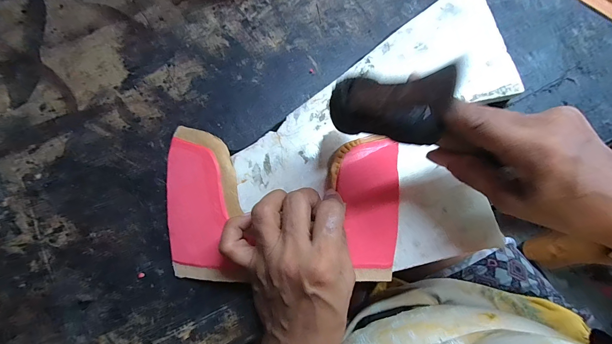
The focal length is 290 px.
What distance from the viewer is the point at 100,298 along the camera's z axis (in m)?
0.253

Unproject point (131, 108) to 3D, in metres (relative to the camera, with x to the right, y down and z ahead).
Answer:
(-0.177, -0.064, 0.297)

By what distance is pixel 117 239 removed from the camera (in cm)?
26.7

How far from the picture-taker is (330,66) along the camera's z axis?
316mm

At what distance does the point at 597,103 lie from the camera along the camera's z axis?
1.045 ft

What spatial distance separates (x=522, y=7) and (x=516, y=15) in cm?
1.6

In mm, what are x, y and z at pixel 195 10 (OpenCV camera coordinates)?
(-123, -180, 327)

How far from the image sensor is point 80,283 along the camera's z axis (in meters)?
0.257

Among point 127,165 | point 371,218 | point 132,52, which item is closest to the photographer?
point 371,218

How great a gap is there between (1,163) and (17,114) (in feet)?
0.169

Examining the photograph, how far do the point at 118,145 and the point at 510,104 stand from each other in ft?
1.335

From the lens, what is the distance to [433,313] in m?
0.247

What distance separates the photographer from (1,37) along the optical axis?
30.8cm

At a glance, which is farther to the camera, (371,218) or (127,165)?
(127,165)

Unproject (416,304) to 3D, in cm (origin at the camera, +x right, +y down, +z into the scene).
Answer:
(11.5, 13.9, 30.6)

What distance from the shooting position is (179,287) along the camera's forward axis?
25.7cm

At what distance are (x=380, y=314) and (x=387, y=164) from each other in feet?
0.540

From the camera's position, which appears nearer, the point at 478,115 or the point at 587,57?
the point at 478,115

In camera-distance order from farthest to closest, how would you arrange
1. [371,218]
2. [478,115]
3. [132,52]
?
[132,52]
[371,218]
[478,115]

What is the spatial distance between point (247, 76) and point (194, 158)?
0.107 m

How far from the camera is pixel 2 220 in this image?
0.266m

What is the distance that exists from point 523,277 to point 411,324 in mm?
171

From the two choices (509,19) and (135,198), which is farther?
(509,19)
